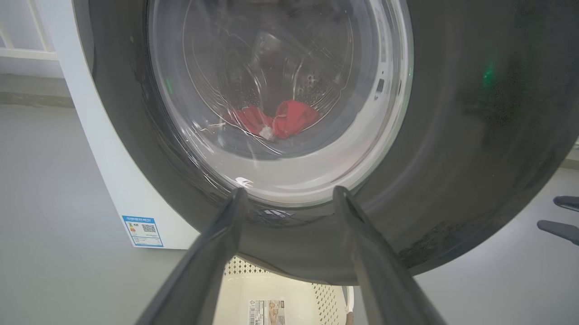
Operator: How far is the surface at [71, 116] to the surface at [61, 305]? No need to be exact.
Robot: 905 millimeters
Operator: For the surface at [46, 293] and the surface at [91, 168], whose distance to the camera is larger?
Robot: the surface at [91, 168]
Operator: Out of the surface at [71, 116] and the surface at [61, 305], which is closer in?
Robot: the surface at [61, 305]
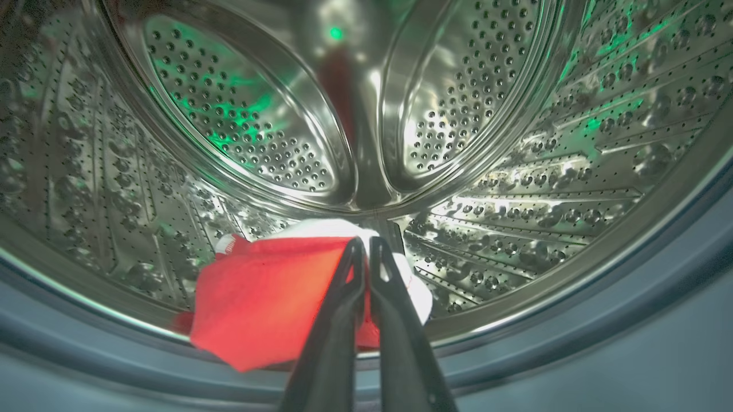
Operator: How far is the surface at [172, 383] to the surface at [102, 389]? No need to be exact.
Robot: 31 millimeters
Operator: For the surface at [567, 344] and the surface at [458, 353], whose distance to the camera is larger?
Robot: the surface at [458, 353]
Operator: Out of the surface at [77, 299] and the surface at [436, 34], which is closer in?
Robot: the surface at [77, 299]
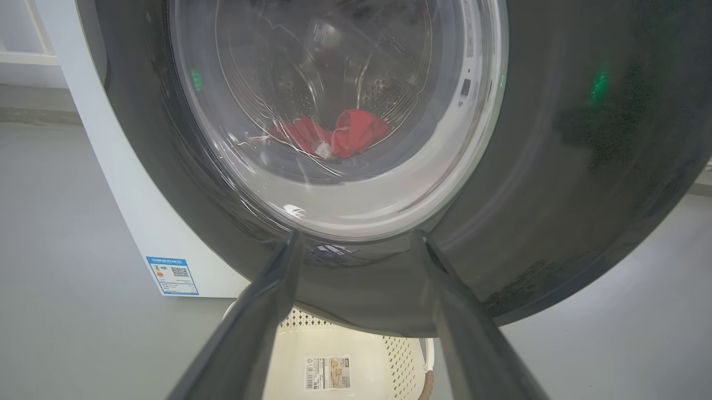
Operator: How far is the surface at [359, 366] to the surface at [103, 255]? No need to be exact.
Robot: 640 millimeters
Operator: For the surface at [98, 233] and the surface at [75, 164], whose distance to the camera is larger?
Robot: the surface at [75, 164]
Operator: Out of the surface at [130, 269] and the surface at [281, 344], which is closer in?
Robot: the surface at [281, 344]
